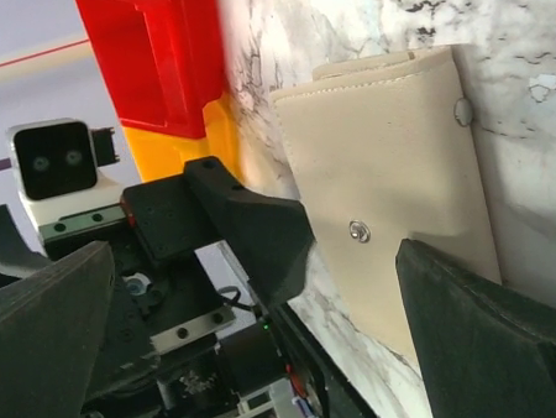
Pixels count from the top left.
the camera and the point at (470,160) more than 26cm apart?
Nope.
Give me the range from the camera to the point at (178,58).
About 29.7cm from the camera.
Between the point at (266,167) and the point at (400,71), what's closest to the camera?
the point at (400,71)
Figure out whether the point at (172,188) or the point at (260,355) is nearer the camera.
I'd say the point at (172,188).
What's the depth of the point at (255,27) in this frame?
24.7cm.
